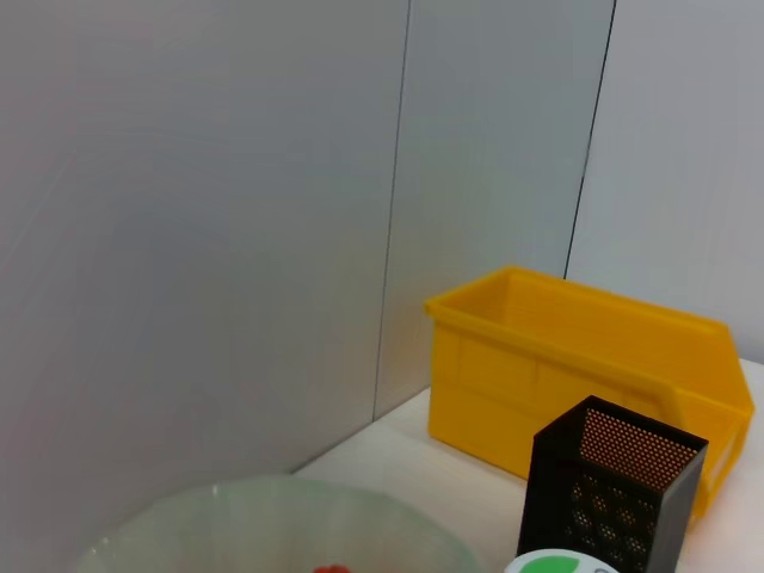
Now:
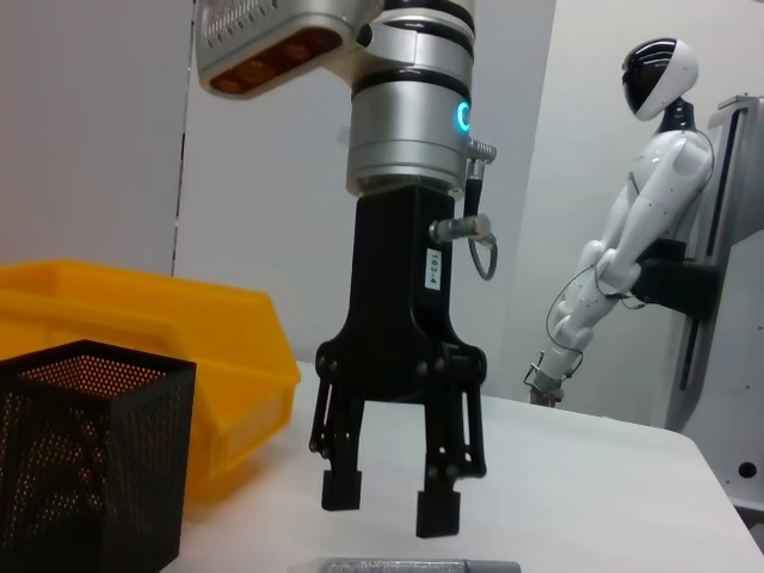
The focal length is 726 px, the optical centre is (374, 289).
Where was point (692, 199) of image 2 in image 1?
out of view
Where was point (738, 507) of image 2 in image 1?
out of view
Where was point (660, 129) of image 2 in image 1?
out of view
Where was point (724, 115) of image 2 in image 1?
out of view
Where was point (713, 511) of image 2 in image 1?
out of view
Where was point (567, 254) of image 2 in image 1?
out of view
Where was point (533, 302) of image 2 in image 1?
out of view
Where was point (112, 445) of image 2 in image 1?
[657, 527]
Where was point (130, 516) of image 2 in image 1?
out of view
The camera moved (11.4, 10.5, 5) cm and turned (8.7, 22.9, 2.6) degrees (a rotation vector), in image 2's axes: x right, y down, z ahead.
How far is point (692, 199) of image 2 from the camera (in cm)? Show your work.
Same point in image 1: out of view, so can't triangulate
Depth by eye ~ 178.7 cm
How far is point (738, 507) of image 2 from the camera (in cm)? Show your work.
Same point in image 1: out of view, so can't triangulate
Depth by eye ~ 187.0 cm
